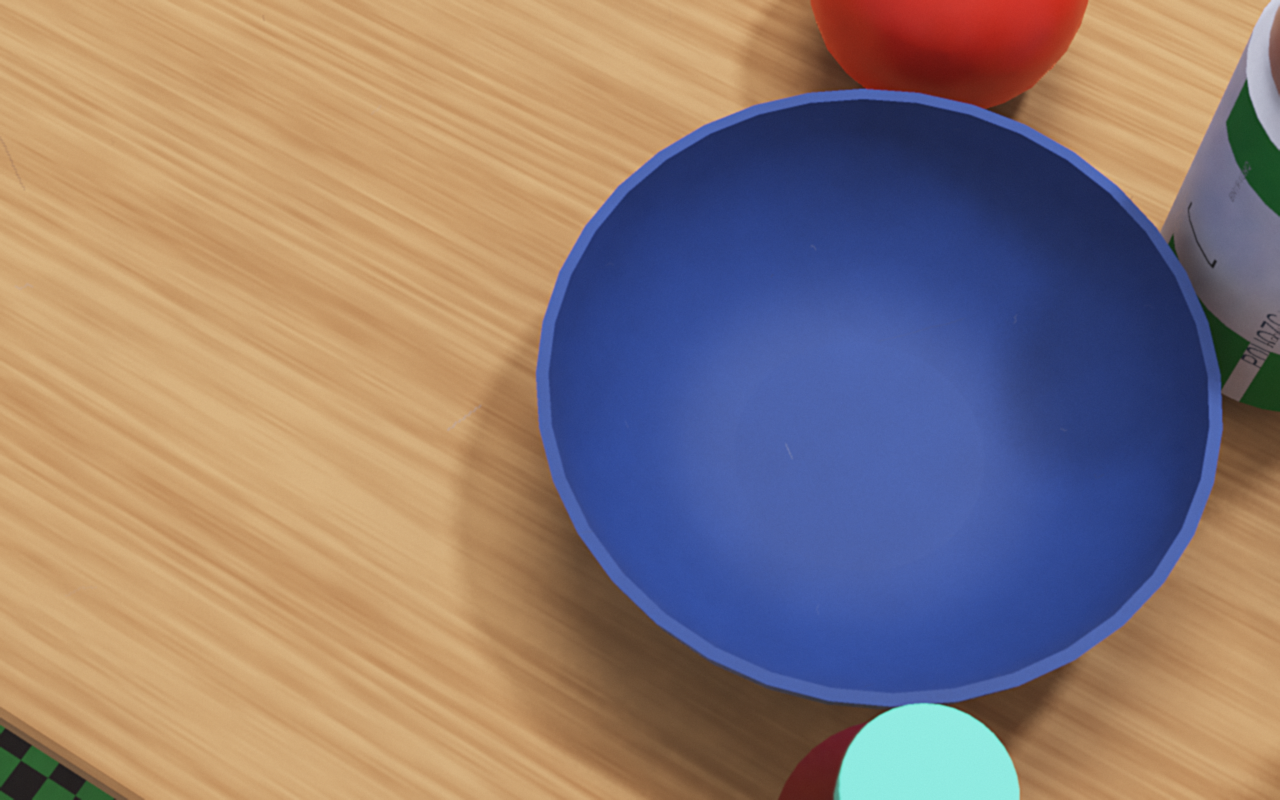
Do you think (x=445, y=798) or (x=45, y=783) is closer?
(x=445, y=798)

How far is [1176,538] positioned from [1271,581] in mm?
63

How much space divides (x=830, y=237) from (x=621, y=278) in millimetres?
61

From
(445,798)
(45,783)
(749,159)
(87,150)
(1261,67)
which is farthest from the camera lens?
(45,783)

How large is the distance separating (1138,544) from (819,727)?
0.290ft

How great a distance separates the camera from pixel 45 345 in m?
0.517

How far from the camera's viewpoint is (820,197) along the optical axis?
1.661 ft

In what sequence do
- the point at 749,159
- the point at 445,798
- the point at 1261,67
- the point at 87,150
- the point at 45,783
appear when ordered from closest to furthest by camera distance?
the point at 1261,67, the point at 445,798, the point at 749,159, the point at 87,150, the point at 45,783

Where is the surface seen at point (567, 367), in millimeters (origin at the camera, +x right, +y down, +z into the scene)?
(-18, -8, 469)

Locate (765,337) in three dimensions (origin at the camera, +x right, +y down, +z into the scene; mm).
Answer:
(33, -17, 509)

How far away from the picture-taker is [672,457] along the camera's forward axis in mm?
491

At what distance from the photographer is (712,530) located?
0.486 meters

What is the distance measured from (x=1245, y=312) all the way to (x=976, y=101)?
0.094 meters

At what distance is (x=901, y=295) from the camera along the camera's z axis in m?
0.512

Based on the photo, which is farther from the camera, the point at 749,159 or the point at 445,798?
the point at 749,159

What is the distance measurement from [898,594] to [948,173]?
4.36 inches

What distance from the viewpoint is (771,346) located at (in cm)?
50.9

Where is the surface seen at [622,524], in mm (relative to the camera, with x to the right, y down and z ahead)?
(-4, 30, 466)

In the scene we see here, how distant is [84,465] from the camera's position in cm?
50.1

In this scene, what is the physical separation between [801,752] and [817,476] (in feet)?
0.235

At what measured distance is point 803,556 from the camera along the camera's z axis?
1.588 ft

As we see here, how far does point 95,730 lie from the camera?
47.1 centimetres
